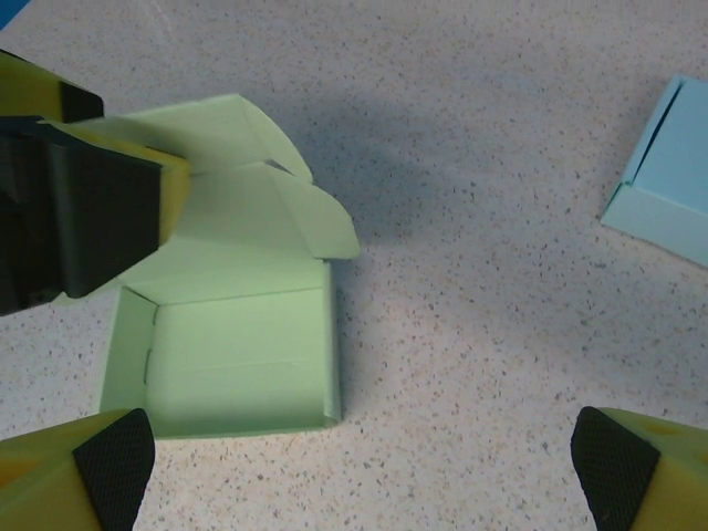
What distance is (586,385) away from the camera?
272mm

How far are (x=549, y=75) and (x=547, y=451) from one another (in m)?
0.301

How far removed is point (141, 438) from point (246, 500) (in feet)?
0.730

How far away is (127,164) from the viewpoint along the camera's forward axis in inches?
5.82

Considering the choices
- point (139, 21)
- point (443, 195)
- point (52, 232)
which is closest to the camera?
point (52, 232)

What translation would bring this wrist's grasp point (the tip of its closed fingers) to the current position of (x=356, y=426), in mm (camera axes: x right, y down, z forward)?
(-1, 69, 192)

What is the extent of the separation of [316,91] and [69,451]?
38.7 centimetres

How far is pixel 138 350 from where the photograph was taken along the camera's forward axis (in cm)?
31.5

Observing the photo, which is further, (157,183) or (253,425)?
(253,425)

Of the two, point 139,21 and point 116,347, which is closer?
point 116,347

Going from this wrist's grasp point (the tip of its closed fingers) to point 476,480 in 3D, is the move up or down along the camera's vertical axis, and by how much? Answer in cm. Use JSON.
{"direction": "down", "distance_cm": 9.4}

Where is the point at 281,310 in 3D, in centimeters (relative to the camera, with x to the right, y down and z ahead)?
(-5.5, 3.0, 32.4)

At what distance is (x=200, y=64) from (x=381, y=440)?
1.320 feet

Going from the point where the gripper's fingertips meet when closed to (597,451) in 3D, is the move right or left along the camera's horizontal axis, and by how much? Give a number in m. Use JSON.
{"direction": "right", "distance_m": 0.046}

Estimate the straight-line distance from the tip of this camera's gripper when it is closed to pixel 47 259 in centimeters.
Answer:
12.9

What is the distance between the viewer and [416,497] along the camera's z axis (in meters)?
0.264

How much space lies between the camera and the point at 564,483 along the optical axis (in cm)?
25.4

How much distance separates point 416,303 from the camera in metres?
0.310

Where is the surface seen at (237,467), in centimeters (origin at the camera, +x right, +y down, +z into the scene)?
(-7.9, 13.2, 28.7)

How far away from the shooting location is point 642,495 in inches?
2.84

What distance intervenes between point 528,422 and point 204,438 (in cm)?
21.5

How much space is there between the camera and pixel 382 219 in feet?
1.119

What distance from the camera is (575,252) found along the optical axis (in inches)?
12.04

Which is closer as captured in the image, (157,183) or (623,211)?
(157,183)

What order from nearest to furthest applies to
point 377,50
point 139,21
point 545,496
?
point 545,496
point 377,50
point 139,21

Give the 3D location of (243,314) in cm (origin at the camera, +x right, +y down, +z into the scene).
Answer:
(-8.5, 3.4, 32.9)

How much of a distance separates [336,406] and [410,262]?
116mm
